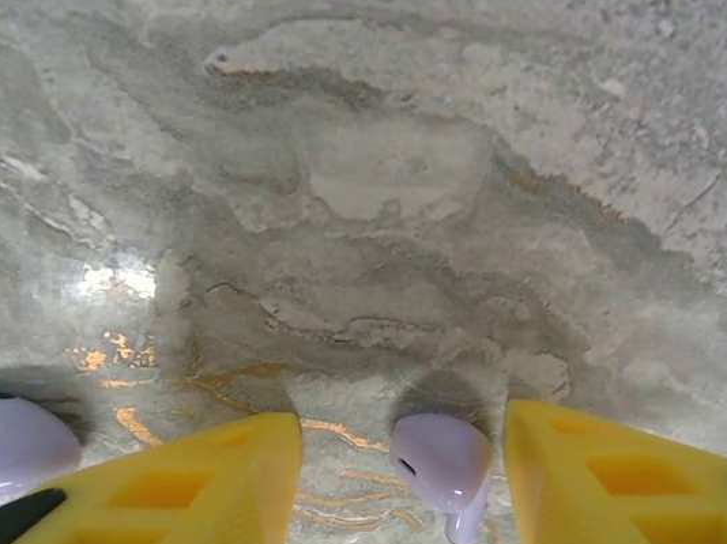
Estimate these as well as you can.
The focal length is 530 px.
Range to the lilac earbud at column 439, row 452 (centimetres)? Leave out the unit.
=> 8.6
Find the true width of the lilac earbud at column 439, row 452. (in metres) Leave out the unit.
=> 0.015
